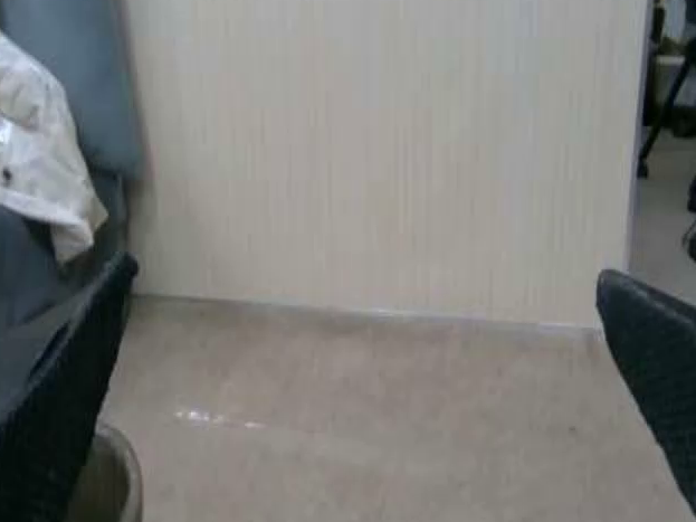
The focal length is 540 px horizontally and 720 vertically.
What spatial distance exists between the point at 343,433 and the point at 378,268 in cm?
41.8

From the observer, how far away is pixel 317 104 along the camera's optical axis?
123.5 centimetres

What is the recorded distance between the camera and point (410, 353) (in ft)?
3.761

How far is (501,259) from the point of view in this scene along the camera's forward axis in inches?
47.98

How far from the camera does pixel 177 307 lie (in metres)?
1.384

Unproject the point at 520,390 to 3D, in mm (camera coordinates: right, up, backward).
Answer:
(319, -181, -1021)

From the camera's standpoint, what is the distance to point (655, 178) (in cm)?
232.5

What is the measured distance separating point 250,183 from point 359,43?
35.3 centimetres

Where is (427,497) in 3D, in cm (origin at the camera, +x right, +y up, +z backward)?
(11.5, -25.9, -79.1)

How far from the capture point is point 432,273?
125.8 centimetres

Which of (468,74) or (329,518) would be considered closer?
(329,518)

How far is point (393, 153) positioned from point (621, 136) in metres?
0.457

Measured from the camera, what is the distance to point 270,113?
4.144ft

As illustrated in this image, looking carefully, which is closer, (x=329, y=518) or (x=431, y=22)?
(x=329, y=518)

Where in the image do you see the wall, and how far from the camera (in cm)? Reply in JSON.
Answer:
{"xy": [370, 96], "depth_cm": 120.7}

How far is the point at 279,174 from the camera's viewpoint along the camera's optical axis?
1289 millimetres

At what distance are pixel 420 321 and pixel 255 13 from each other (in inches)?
25.13

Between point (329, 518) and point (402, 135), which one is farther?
point (402, 135)
